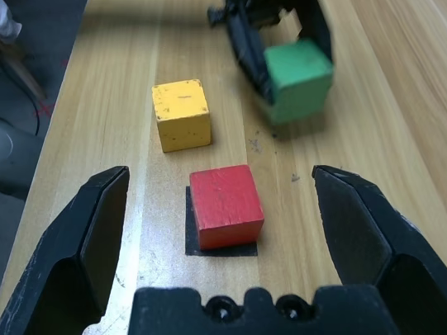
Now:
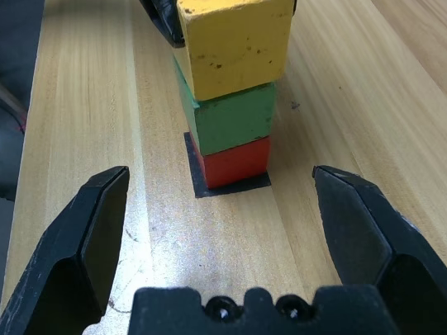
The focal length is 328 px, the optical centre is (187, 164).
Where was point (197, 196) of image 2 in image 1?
[186, 253]
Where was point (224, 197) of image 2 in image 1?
[211, 259]
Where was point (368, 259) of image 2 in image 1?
on the gripper
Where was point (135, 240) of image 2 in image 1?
[123, 285]
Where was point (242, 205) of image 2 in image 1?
[227, 271]
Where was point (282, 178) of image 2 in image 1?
[269, 251]
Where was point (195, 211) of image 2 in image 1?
[182, 269]
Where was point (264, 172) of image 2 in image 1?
[254, 241]
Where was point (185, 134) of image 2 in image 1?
[187, 188]
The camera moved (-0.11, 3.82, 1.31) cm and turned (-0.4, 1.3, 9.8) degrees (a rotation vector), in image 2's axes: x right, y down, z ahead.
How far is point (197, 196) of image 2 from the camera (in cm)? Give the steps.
Same point in image 1: (186, 253)
Lens distortion: small
Without the rotation = (186, 253) rotated by (0.4, -1.3, -9.8) degrees = (194, 250)
Parallax in y = 250 - 196 = 54 px
Pixels from centre = 250 - 164 = 86 px
Depth = (focal length * move down - pixels from centre * move ahead) / parallax = (328 * 3.82 - 86 * 1.31) / 54 = (1252.96 - 112.66) / 54 = 1140.3 / 54 = 21.1 cm
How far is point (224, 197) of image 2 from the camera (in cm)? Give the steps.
Same point in image 1: (211, 259)
Lens distortion: small
Without the rotation = (211, 259) rotated by (0.4, -1.3, -9.8) degrees = (219, 252)
Parallax in y = 252 - 197 = 55 px
Pixels from centre = 252 - 164 = 88 px
Depth = (focal length * move down - pixels from centre * move ahead) / parallax = (328 * 3.82 - 88 * 1.31) / 55 = (1252.96 - 115.28) / 55 = 1137.68 / 55 = 20.7 cm
